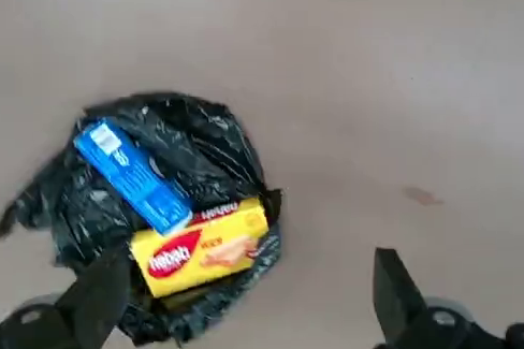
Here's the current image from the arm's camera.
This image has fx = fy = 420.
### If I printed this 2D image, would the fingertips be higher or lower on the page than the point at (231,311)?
In the 2D image, the fingertips appear higher than the point at (231,311).

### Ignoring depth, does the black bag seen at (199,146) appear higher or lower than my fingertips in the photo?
The black bag seen at (199,146) is higher in the photo.

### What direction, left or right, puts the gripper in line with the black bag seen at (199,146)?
Pretty sure it's left.

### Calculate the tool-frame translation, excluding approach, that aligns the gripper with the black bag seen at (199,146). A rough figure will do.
Shift 11 centimeters to the left and 4 centimeters down.

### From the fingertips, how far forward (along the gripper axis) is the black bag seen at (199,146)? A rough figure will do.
I'd say 43 centimeters.

